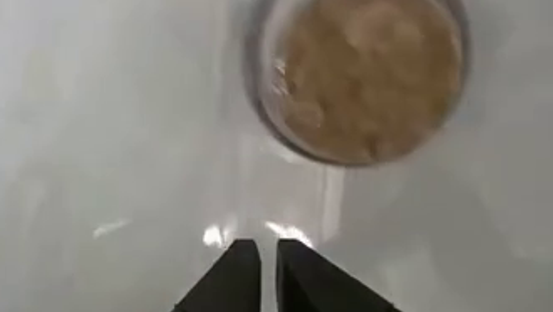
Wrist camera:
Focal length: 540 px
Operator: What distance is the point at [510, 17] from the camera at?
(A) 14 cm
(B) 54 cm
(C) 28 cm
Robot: A
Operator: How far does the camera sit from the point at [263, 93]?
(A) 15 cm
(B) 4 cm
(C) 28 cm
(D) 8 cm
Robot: A
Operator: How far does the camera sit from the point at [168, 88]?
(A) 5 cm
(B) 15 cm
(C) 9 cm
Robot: B
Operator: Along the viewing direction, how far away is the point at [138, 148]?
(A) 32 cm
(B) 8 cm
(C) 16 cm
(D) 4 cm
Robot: C
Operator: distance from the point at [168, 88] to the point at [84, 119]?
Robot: 3 cm
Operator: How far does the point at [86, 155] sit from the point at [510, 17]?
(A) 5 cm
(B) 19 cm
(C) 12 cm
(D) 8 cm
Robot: C
